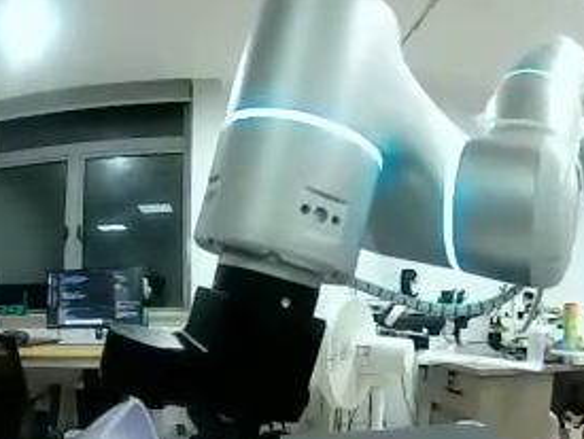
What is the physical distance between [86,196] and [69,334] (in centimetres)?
112.4

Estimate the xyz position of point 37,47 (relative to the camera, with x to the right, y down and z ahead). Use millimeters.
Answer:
(-1416, -1142, 2247)

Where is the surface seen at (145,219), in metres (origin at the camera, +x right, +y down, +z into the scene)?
(-0.985, -0.022, 2.944)

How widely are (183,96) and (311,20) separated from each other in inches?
116.36

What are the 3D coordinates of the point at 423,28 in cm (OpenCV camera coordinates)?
(78.8, -115.2, 238.4)

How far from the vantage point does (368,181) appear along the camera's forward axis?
0.252m

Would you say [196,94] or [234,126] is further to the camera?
[196,94]

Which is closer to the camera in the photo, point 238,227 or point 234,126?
point 238,227

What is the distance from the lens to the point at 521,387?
1.392 metres

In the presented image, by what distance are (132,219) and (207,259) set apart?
613mm

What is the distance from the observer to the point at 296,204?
225 mm

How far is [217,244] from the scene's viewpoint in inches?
9.27

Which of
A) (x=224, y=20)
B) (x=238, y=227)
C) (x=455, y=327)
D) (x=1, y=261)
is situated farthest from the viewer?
(x=1, y=261)

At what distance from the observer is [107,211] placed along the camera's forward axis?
9.597 ft

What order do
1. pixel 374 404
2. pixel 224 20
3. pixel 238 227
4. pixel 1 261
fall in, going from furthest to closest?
pixel 1 261 > pixel 224 20 > pixel 374 404 > pixel 238 227

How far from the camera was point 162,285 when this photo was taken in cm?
287.1

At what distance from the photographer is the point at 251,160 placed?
0.233 metres

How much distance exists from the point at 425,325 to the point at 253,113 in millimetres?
1736

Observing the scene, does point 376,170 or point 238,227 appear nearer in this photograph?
point 238,227

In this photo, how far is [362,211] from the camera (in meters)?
0.249

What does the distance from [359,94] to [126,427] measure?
216mm

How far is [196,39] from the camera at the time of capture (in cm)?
251.2

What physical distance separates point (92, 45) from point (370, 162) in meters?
2.656
